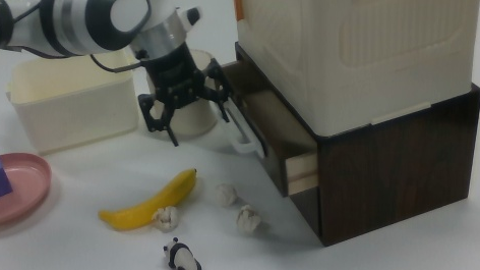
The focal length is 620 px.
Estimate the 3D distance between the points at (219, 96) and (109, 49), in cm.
24.1
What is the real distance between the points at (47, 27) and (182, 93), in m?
0.243
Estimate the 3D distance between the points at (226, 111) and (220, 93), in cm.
3.2
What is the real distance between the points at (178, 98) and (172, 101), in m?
0.011
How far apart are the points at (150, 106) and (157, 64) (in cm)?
8.3
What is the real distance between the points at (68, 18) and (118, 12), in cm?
6.5
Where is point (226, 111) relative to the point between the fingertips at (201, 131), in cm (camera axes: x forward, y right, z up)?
-1.6, 4.0, 3.4
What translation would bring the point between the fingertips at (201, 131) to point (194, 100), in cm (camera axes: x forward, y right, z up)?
-4.1, -1.1, 5.1
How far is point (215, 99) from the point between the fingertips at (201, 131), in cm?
6.8
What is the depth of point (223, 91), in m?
1.000
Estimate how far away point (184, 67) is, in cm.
93.3
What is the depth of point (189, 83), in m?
0.969
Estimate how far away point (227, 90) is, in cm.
98.7
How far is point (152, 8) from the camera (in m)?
0.874
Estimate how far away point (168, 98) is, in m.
0.973
